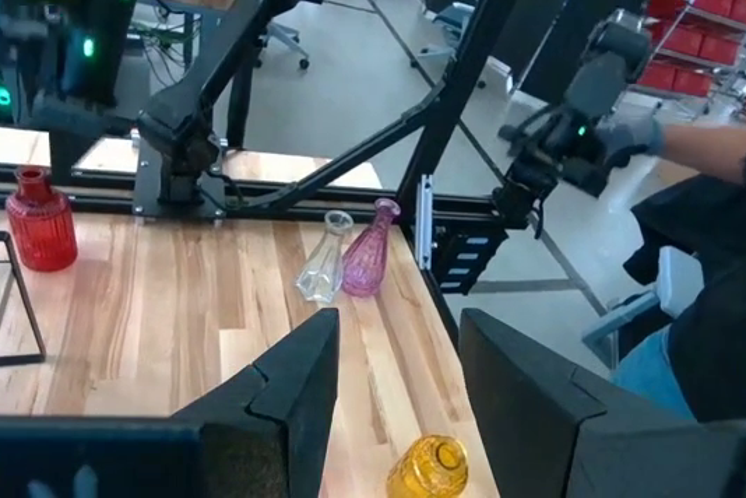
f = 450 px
Measured end to end, the red vase at [37, 204] is approximately 12.5 cm.
Of the red vase at [37, 204] and the pink vase at [366, 253], nearest the camera position is the red vase.
